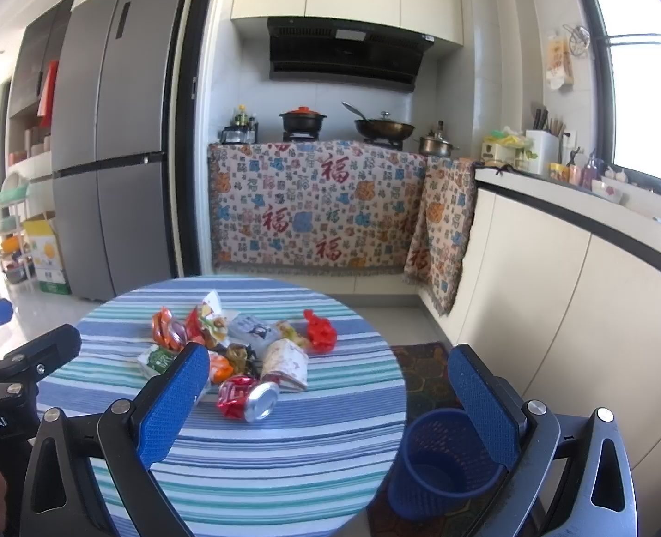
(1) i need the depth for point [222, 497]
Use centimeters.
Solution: 21.9 centimeters
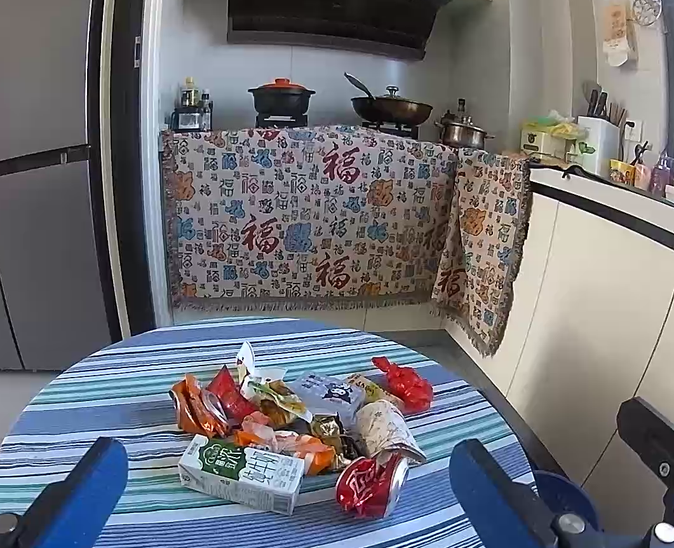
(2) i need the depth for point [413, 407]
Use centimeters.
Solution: 49.1 centimeters
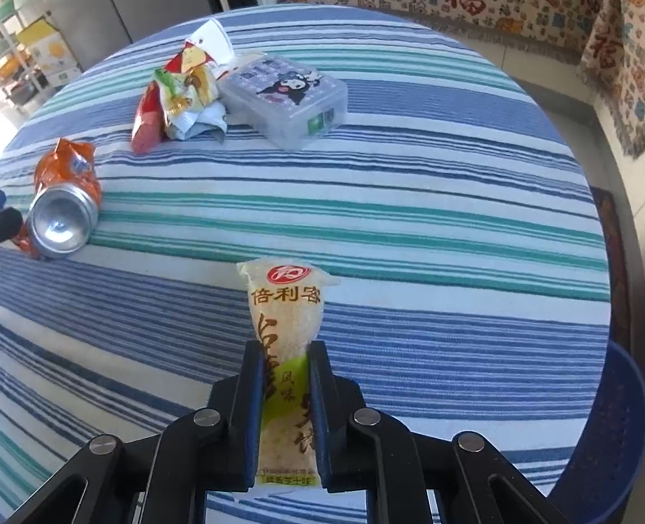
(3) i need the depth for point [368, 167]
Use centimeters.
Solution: 20.5 centimeters
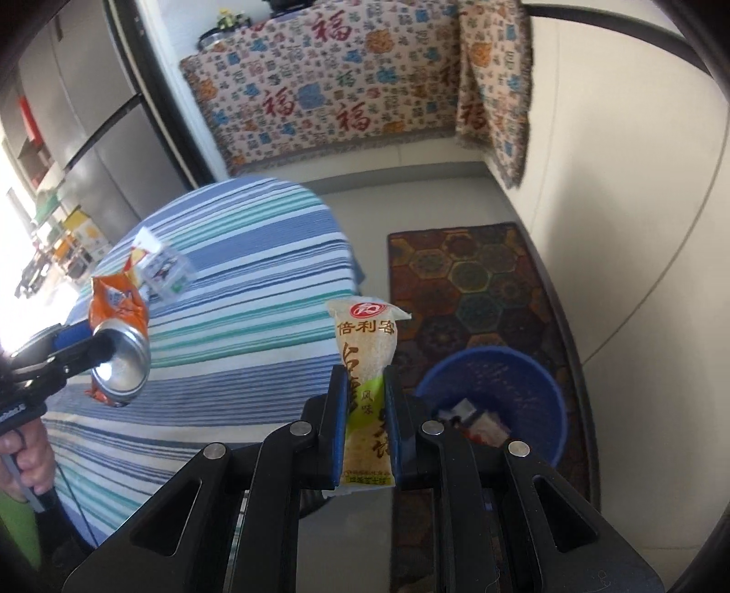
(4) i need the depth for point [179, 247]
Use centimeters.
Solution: 36.7 centimeters
